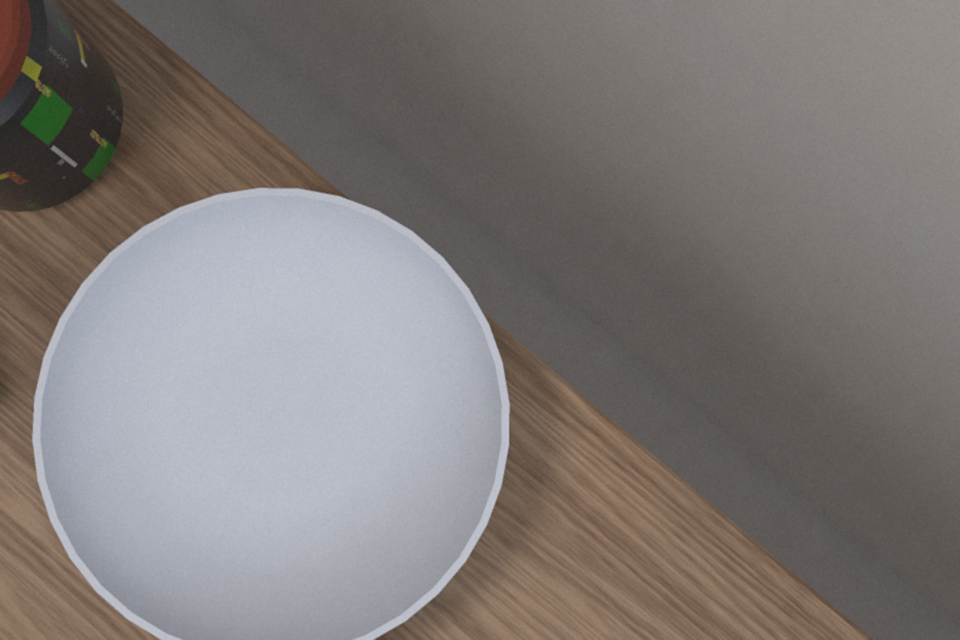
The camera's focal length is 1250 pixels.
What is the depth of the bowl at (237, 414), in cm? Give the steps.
Physical span: about 18.6 cm
Endpoints: (34, 414), (508, 414)
Span in pixels = 508 - 34 = 474 px
Depth = focal length * physical span / span in pixels = 1250 * 18.6 / 474 = 49.1 cm
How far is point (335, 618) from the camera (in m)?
0.50
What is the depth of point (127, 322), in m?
0.52
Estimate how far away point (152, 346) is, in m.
0.53
